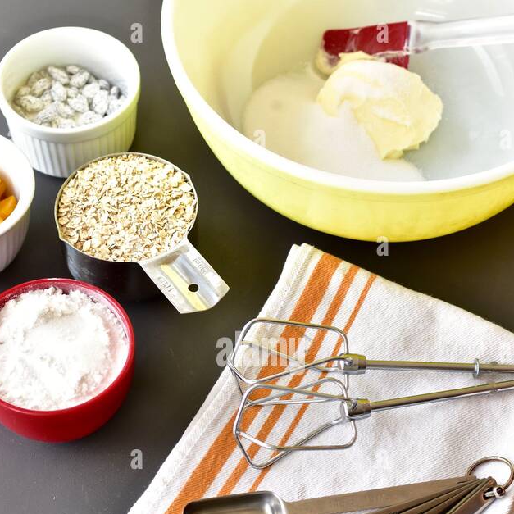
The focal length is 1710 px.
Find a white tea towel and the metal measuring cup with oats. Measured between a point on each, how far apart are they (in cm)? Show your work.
White tea towel: at (361, 466), depth ≈ 92.8 cm
Metal measuring cup with oats: at (135, 231), depth ≈ 95.5 cm
Offset across the image ≈ 18.0 cm
Depth offset = 95.5 - 92.8 = 2.7 cm
Total distance = sqrt(offset across the image^2 + depth offset^2) = sqrt(18.0^2 + 2.7^2) = 18.2 cm
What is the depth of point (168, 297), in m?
0.959
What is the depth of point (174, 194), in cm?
97.1
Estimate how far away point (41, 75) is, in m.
1.015
